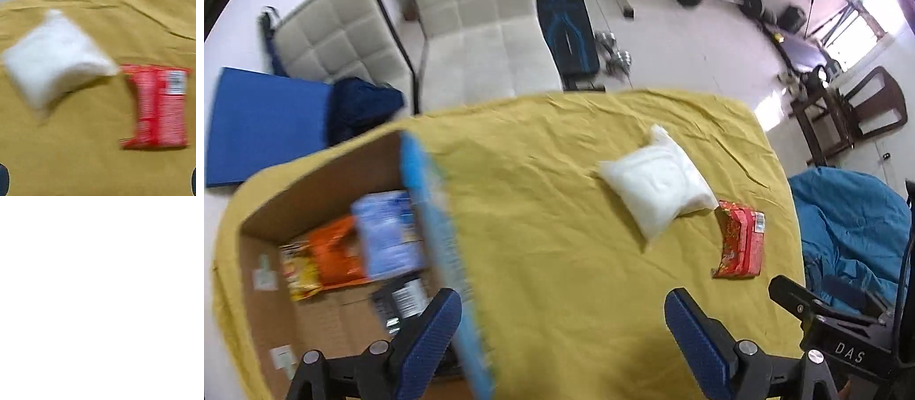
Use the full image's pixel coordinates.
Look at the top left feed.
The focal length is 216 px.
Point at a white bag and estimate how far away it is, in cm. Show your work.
Pixel: (53, 61)
Endpoints: (23, 97), (89, 35)
Size in the image = √((89 - 23)² + (97 - 35)²) = 91 px
Physical size ≈ 11.5 cm
Depth = focal length × physical size / size in the image = 216 × 11.5 / 91 = 27.3 cm
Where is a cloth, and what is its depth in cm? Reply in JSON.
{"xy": [101, 174], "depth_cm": 25.9}
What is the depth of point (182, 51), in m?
0.266
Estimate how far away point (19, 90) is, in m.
0.291
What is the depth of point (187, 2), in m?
0.279
